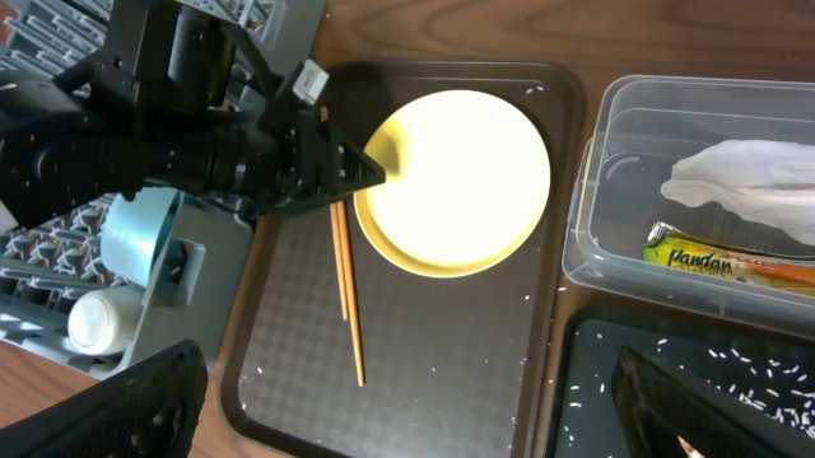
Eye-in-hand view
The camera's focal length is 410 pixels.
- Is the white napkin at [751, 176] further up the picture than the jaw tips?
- yes
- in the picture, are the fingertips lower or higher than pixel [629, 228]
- lower
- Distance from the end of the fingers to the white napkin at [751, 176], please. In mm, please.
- about 332 mm
